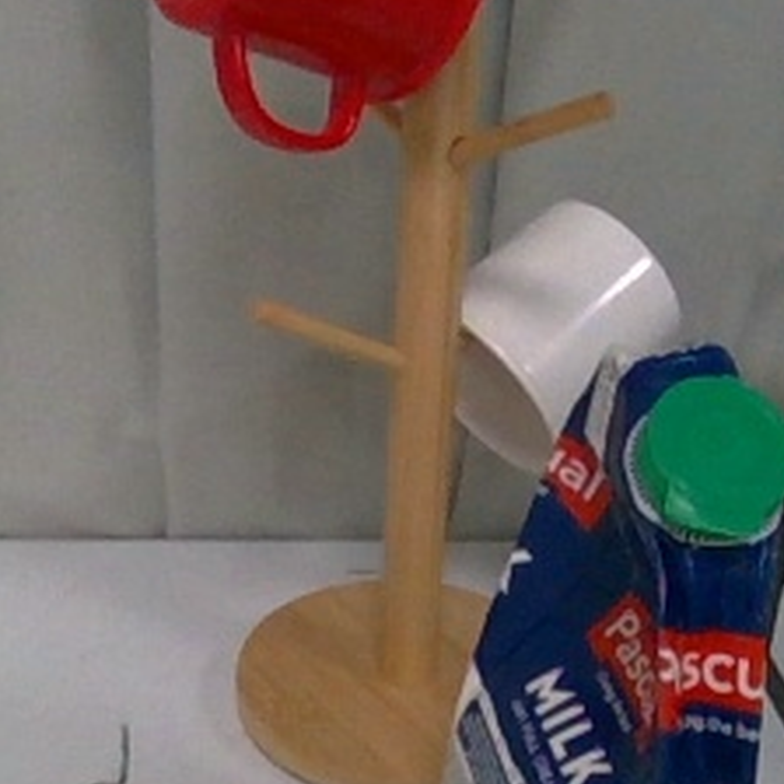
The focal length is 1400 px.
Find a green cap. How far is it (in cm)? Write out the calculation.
Pixel: (712, 446)
Edges: (658, 401), (772, 515)
Size in the image = sqrt((772 - 658)^2 + (515 - 401)^2) = 161 px
True size ≈ 3.0 cm
Depth = focal length * true size / size in the image = 1400 * 3.0 / 161 = 26.1 cm
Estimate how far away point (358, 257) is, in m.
0.516
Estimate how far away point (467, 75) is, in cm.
39.4
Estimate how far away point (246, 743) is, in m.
0.501
